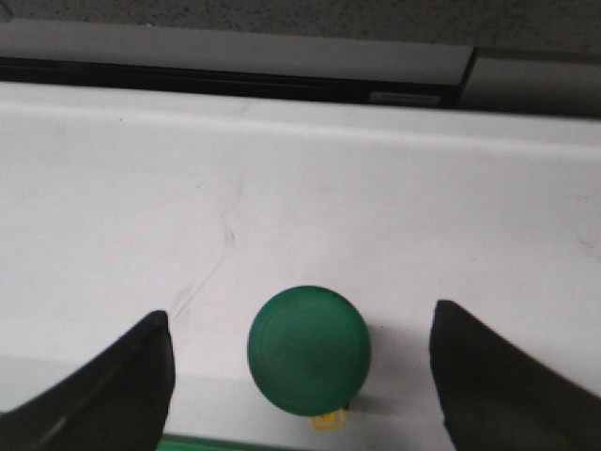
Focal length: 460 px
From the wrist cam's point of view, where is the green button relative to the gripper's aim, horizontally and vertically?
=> 0.1 cm to the right and 1.7 cm down, roughly.
